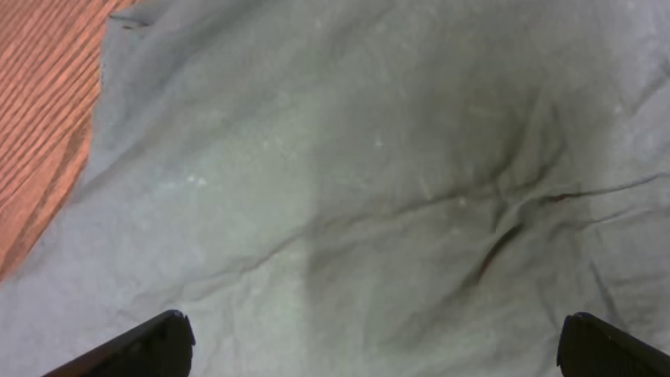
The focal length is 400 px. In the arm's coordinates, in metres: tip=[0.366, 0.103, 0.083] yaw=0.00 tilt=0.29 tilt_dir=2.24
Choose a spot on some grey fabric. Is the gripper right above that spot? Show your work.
Grey fabric: pixel (407, 170)
Going straight down, the gripper lands at: (412, 223)
Gap right in the picture ≈ -0.003 m
Gap up in the picture ≈ 0.024 m
Picture right, in the arm's axes = (cos(yaw), sin(yaw)) = (cos(0.00), sin(0.00)) = (1.000, 0.000)
Picture up, in the arm's axes = (-sin(yaw), cos(yaw)) = (0.000, 1.000)
Move = gap right * picture right + gap up * picture up = -0.003 * (1.000, 0.000) + 0.024 * (0.000, 1.000) = (-0.003, 0.024) m
Goal = tip + move = (0.366, 0.103) + (-0.003, 0.024) = (0.363, 0.127) m
Distance to move = sqrt((-0.003)^2 + 0.024^2) = 0.024 m
Lined up (within 0.02 m)? 0.024 >= 0.02, so no
